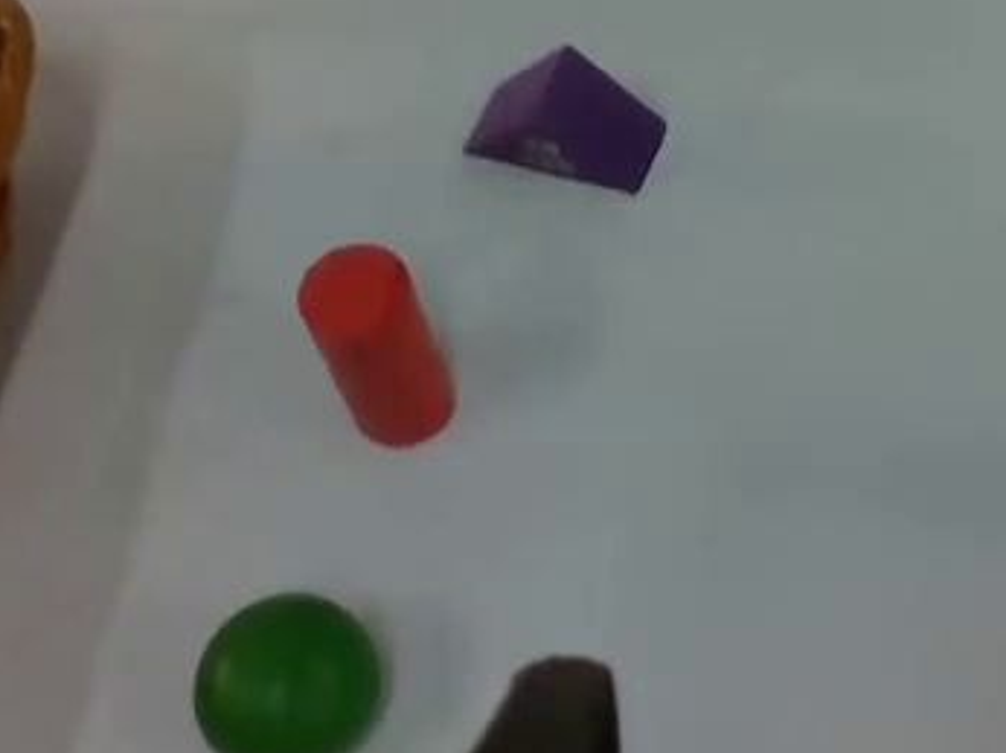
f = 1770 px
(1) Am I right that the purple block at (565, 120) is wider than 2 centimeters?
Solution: yes
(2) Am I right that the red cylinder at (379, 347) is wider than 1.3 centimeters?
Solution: yes
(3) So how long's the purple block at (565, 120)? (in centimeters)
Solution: Around 5.6 centimeters, longest side.
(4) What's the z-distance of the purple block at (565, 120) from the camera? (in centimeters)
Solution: 52.4 centimeters from the camera.
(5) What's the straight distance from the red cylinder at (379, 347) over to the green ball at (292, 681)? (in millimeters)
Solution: I get 85 millimeters.
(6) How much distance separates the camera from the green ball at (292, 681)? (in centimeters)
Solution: About 42.2 centimeters from the camera.
